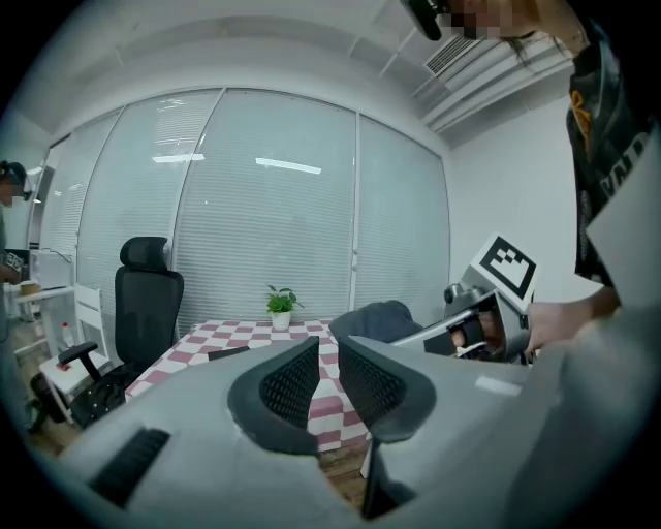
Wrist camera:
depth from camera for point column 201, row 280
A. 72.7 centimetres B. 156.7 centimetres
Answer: A
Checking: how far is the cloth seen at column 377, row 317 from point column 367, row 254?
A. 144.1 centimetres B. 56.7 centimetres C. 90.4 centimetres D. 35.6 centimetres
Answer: C
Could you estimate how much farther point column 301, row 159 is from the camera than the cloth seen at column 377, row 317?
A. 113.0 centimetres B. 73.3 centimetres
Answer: B
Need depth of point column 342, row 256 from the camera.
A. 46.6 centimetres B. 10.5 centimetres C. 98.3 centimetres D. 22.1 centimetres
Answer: C
